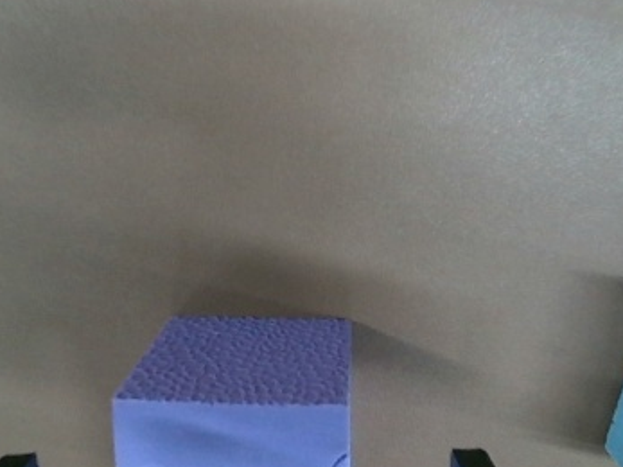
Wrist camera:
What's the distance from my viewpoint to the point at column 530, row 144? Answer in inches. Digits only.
8.2

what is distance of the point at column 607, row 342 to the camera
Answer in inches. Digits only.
8.8

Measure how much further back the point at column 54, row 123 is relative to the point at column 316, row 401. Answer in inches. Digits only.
1.6

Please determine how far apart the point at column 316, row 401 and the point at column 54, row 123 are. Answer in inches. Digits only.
4.7

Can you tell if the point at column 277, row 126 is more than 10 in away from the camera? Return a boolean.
false

